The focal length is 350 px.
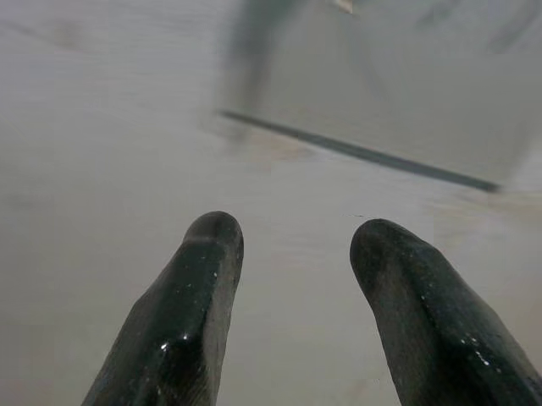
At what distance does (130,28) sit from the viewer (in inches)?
10.84

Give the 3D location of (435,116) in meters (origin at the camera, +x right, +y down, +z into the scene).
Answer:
(0.139, -0.077, 0.298)

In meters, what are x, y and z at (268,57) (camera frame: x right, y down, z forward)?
(-0.006, -0.121, 0.281)

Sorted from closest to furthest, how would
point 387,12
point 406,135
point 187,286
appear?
point 187,286 < point 387,12 < point 406,135

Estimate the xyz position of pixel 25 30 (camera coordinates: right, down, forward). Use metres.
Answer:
(-0.206, -0.143, 0.279)

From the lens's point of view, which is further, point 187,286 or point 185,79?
point 185,79

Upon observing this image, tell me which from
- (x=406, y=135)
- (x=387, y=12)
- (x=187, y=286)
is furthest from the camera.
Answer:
(x=406, y=135)

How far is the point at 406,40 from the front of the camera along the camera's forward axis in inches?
10.61

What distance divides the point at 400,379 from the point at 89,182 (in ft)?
1.147

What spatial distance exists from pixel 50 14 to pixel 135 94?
8.5 cm

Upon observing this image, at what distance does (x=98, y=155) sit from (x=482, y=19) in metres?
0.349

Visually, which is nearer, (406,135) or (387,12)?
(387,12)

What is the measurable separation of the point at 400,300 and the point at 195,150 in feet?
0.916

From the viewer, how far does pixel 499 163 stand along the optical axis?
1.048 feet

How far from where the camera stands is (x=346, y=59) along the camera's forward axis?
27.9 cm

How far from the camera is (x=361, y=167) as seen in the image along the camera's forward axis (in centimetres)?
32.6

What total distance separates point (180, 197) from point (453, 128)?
26.5 centimetres

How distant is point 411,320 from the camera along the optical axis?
2.66 inches

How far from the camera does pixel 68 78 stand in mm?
295

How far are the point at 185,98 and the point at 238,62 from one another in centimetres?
5.7

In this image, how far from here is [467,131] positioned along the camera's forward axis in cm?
30.4

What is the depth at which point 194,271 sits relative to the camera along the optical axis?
67 mm

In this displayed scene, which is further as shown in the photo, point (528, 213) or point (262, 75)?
point (528, 213)
